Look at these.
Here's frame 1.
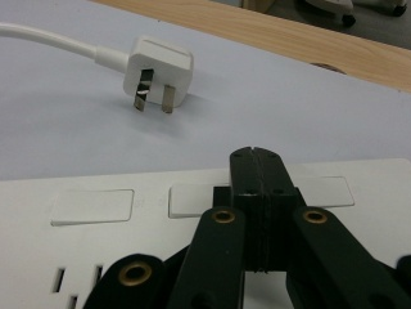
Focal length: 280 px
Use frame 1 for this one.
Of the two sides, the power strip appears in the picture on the left.
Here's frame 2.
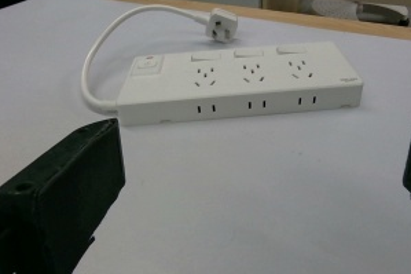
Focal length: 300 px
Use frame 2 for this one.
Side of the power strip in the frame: right.
